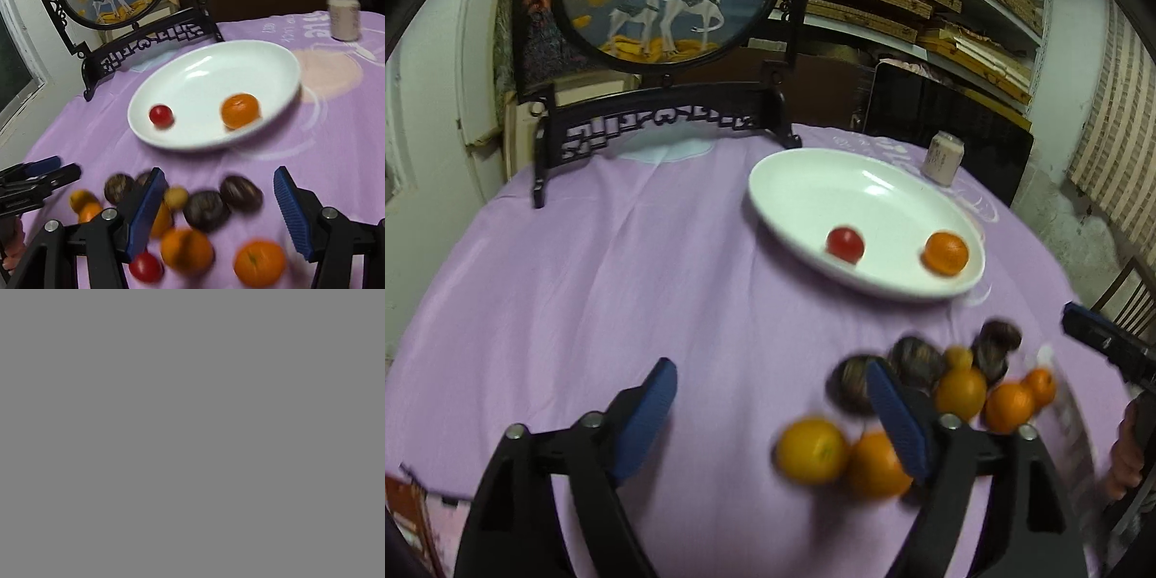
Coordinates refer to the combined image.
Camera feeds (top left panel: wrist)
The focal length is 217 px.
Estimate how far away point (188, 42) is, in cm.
54.3
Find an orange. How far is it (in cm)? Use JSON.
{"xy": [240, 110], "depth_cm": 23.0}
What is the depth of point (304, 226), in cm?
7.0
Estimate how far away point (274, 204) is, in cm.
17.8
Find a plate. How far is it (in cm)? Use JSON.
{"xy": [188, 83], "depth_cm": 37.8}
